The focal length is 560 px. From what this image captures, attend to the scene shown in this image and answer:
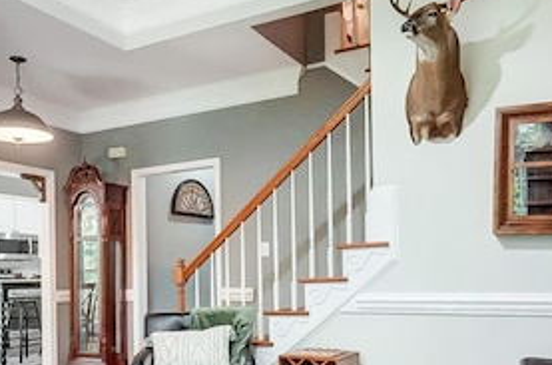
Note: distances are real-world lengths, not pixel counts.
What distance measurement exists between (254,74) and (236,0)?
116cm

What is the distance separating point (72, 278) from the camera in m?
5.64

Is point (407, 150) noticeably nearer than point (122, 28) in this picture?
Yes

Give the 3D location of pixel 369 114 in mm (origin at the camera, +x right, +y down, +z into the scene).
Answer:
(575, -393, 3561)

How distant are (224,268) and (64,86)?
2.20m

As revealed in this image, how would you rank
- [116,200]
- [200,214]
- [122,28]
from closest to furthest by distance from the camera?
[122,28]
[116,200]
[200,214]

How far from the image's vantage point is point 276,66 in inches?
195

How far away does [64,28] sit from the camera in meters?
4.08

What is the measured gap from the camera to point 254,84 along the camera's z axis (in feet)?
16.9

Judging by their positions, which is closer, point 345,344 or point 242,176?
point 345,344

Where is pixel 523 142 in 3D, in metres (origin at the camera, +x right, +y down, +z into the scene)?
(1.29, -0.19, 3.00)

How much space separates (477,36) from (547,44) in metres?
0.36

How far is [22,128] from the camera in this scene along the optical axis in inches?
169

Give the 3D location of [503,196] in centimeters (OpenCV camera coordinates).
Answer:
(119, 9, 298)

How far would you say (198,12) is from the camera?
414 centimetres

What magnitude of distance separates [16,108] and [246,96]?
1.88 metres

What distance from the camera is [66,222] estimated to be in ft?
18.8

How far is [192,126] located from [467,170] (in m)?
2.99

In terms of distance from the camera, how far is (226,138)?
524cm

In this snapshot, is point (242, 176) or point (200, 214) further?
point (200, 214)

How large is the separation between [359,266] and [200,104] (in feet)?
8.74

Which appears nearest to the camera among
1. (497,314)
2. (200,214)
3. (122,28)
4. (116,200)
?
(497,314)

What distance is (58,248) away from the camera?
5629mm
